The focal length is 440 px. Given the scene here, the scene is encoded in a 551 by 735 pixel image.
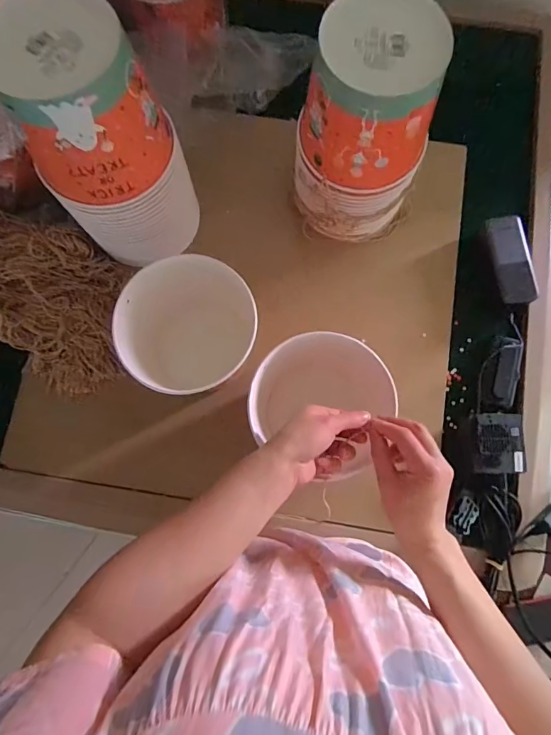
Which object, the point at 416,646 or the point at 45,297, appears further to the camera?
the point at 45,297

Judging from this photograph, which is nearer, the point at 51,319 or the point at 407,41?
the point at 407,41

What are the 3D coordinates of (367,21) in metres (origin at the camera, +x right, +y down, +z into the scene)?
(0.090, -0.339, 0.419)

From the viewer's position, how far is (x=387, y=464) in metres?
0.428

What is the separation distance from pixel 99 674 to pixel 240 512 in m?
0.149

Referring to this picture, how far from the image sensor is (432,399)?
0.606 meters

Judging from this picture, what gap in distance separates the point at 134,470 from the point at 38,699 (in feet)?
1.286

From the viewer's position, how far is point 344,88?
419 mm

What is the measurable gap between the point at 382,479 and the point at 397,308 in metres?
0.308

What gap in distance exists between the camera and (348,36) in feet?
1.374

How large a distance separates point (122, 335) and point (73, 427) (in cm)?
20.0

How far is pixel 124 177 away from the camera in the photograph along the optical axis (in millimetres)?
462

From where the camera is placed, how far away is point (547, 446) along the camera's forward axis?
603mm

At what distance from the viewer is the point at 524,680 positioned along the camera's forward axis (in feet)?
1.197

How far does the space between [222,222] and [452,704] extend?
2.447 ft

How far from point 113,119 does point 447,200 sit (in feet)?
1.560

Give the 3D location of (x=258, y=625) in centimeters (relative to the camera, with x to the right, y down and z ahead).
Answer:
(-1.2, 17.9, 30.9)

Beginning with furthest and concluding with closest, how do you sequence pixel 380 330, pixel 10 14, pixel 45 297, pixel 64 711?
pixel 380 330
pixel 45 297
pixel 10 14
pixel 64 711

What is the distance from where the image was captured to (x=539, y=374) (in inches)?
24.02

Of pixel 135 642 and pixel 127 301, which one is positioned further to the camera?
pixel 127 301

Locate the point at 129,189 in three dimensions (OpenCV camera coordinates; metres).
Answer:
(-0.160, -0.196, 0.479)

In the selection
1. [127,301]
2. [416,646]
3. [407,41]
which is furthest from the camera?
[127,301]

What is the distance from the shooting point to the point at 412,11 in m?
0.418
